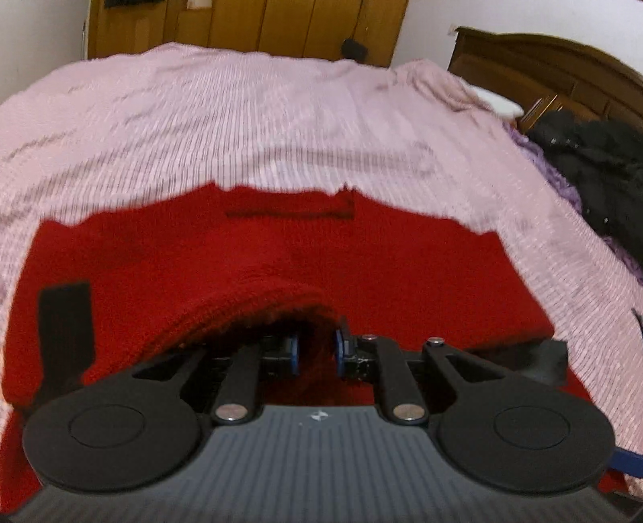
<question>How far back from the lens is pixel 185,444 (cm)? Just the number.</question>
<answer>4.6</answer>
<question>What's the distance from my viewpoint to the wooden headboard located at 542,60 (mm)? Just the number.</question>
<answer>869</answer>
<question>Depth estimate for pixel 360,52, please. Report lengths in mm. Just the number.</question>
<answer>2098</answer>
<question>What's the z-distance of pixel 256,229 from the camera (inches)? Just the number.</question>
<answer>9.3</answer>
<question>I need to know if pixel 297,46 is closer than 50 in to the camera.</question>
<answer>no</answer>
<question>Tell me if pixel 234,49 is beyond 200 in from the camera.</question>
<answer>no</answer>
